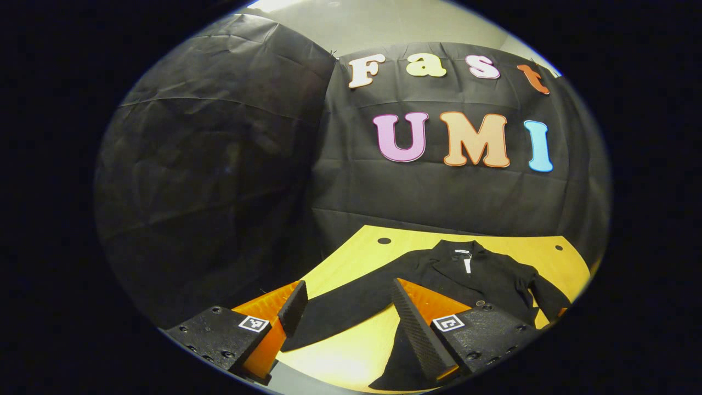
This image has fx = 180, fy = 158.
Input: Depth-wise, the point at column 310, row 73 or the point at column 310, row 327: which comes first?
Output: the point at column 310, row 327
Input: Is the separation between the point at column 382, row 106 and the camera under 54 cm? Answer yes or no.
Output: no
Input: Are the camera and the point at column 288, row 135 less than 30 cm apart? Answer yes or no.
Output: no
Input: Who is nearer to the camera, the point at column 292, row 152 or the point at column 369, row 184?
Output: the point at column 292, row 152
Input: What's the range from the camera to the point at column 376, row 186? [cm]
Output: 87 cm
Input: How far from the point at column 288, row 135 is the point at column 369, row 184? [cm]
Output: 49 cm
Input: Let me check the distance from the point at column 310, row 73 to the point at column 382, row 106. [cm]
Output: 47 cm
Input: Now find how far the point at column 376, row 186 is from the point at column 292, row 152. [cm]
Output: 46 cm
